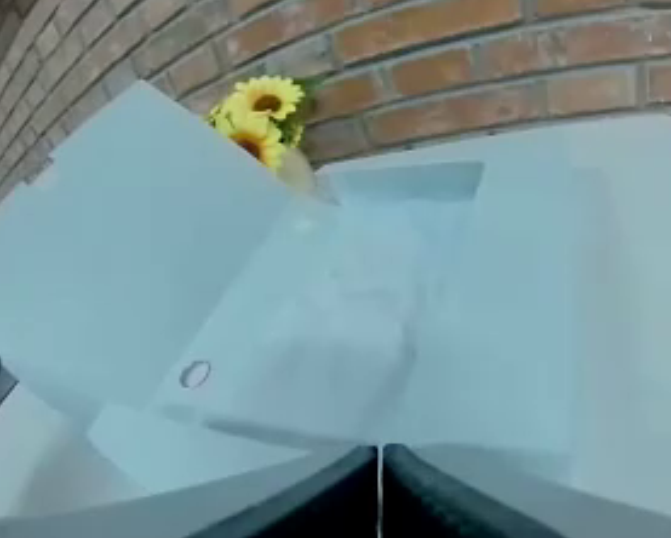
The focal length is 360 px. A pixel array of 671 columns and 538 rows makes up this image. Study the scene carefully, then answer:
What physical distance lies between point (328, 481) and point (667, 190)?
1.064 feet

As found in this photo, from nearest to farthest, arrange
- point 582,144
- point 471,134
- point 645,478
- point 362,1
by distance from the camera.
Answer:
1. point 645,478
2. point 582,144
3. point 362,1
4. point 471,134

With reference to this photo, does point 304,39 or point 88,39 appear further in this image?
point 88,39

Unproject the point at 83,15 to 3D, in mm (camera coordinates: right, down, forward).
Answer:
(-482, -468, 545)

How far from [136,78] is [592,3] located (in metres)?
0.71

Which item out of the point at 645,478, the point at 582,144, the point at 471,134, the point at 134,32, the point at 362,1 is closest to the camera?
the point at 645,478

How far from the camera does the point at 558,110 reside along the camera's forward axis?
370 mm

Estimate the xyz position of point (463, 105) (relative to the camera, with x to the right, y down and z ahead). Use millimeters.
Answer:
(158, -208, 420)

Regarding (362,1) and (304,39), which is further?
(304,39)

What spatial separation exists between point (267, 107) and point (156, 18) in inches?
11.70

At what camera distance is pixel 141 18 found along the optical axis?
51.1cm

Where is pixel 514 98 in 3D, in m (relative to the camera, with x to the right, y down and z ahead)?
(0.212, -0.210, 0.386)

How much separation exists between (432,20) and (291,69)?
20.6 cm

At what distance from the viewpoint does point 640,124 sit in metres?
0.31

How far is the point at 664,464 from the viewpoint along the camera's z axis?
10.8cm

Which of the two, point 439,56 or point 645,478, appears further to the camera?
point 439,56

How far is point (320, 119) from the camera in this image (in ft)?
1.70

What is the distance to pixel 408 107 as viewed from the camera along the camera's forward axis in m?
0.45

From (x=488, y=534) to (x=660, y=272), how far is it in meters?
0.21

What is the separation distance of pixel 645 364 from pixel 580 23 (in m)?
0.37

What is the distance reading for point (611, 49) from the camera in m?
0.30

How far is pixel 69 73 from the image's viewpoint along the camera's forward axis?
0.66 metres

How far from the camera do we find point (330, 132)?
525 millimetres
